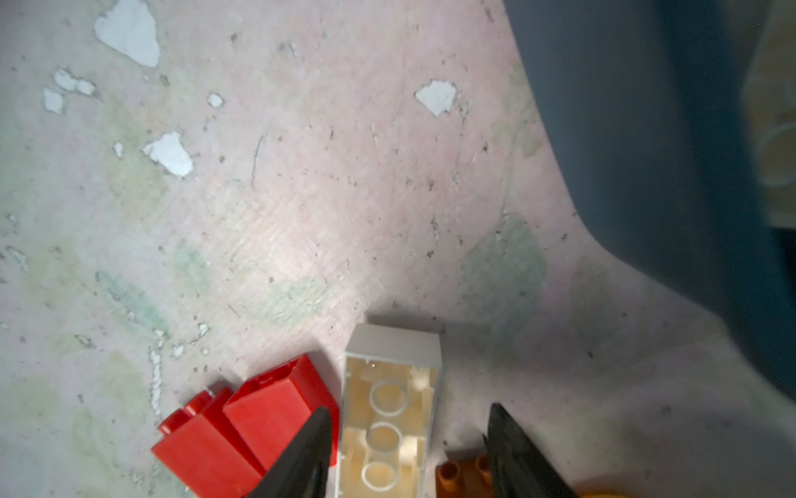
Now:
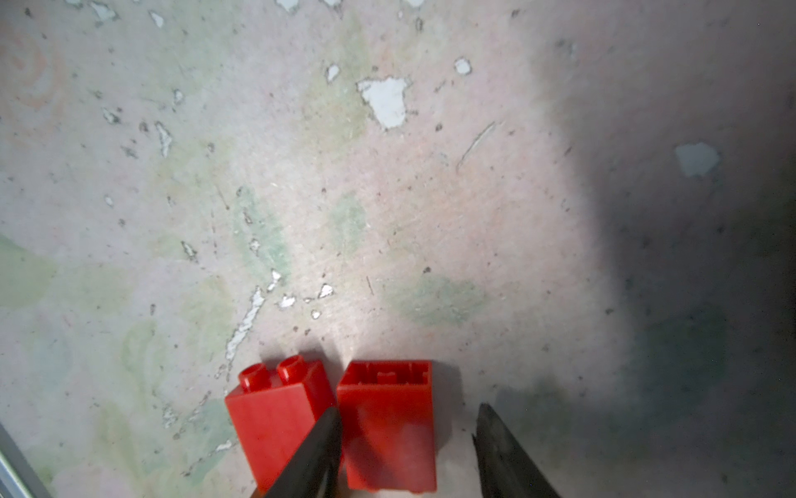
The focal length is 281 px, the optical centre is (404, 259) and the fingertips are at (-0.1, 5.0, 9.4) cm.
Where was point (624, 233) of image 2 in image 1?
[410, 184]
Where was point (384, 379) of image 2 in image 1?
[266, 384]
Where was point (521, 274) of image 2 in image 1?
[346, 252]
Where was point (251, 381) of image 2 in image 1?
[169, 427]
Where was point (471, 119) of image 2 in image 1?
[243, 141]
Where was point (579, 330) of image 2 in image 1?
[413, 279]
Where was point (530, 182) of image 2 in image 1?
[315, 173]
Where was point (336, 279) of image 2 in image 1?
[206, 316]
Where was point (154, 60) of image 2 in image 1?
out of view
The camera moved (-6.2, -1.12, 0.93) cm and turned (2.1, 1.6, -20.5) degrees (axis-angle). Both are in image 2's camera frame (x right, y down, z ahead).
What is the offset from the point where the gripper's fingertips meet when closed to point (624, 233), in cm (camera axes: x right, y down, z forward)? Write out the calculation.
In image 1: (410, 184)
Lens distortion: small
Without the rotation = (410, 184) rotated by (-2.1, -1.6, 20.5) degrees = (426, 200)
Shift in x = 426 - 624 = -198 px
Pixels from centre = 426 - 404 = 22 px
Depth = (focal length * move right - pixels from centre * move ahead) / shift = (281 * (-6.2) - 22 * 0.93) / (-198) = (-1742.2 - 20.46) / (-198) = -1762.66 / (-198) = 8.9 cm
Right of the camera = (x - centre x) * depth / focal length = (624 - 404) * 8.9 / 281 = 7.0 cm
Down from the camera = (y - centre y) * depth / focal length = (233 - 259) * 8.9 / 281 = -0.8 cm
Offset = (right, down, depth) - fingertips = (7.0, -0.8, 8.9) - (-0.1, 5.0, 9.4) = (7.1, -5.8, -0.5) cm
Would closing now pinch that exact spot? no
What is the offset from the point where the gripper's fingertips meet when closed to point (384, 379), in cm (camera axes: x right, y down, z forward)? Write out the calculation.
In image 1: (266, 384)
Lens distortion: small
Without the rotation = (266, 384) rotated by (-2.1, -1.6, 20.5) degrees = (216, 339)
Shift in x = 216 - 384 = -168 px
Pixels from centre = 216 - 404 = -188 px
Depth = (focal length * move right - pixels from centre * move ahead) / shift = (281 * (-6.2) - (-188) * 0.93) / (-168) = (-1742.2 - (-174.84)) / (-168) = -1567.36 / (-168) = 9.3 cm
Right of the camera: about -0.7 cm
Down from the camera: about 3.7 cm
Offset = (right, down, depth) - fingertips = (-0.7, 3.7, 9.3) - (-0.1, 5.0, 9.4) = (-0.6, -1.3, -0.1) cm
Would closing now pinch that exact spot? maybe
